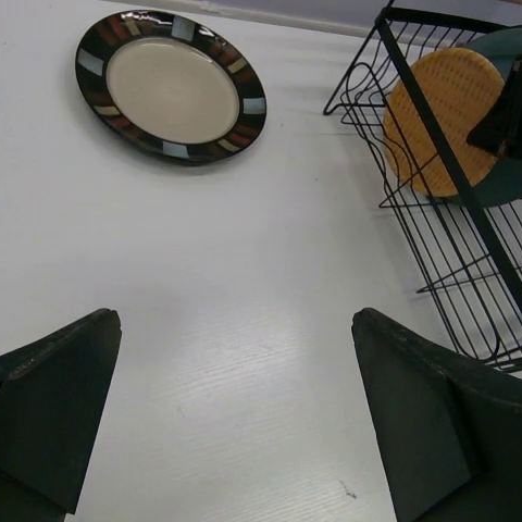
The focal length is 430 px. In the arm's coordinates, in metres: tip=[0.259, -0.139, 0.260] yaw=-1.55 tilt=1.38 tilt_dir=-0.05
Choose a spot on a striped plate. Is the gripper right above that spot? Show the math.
Striped plate: pixel (152, 100)
Going straight down, the gripper lands at: (140, 415)
Offset right in the picture ≈ -0.029 m, after correcting for the viewing angle (in raw pixels, the point is right of the landing spot)
Offset up in the picture ≈ 0.344 m
Picture right, in the arm's axes = (cos(yaw), sin(yaw)) = (cos(-1.55), sin(-1.55)) = (0.021, -1.000)
Picture up, in the arm's axes = (-sin(yaw), cos(yaw)) = (1.000, 0.021)
Move = offset right × picture right + offset up × picture up = -0.029 × (0.021, -1.000) + 0.344 × (1.000, 0.021) = (0.343, 0.036) m
New position = tip + move = (0.259, -0.139) + (0.343, 0.036) = (0.602, -0.103) m
Length of the move = √(0.343² + 0.036²) = 0.345 m
Lined up (within 0.02 m)? 0.345 ≥ 0.02, so no
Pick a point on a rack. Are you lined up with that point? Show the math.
Rack: pixel (512, 287)
Going straight down, the gripper lands at: (140, 415)
Offset right in the picture ≈ 0.305 m
Offset up in the picture ≈ 0.107 m
Picture right, in the arm's axes = (cos(yaw), sin(yaw)) = (cos(-1.55), sin(-1.55)) = (0.021, -1.000)
Picture up, in the arm's axes = (-sin(yaw), cos(yaw)) = (1.000, 0.021)
Move = offset right × picture right + offset up × picture up = 0.305 × (0.021, -1.000) + 0.107 × (1.000, 0.021) = (0.113, -0.303) m
New position = tip + move = (0.259, -0.139) + (0.113, -0.303) = (0.372, -0.442) m
Length of the move = √(0.113² + (-0.303)²) = 0.323 m
Lined up (within 0.02 m)? 0.323 ≥ 0.02, so no
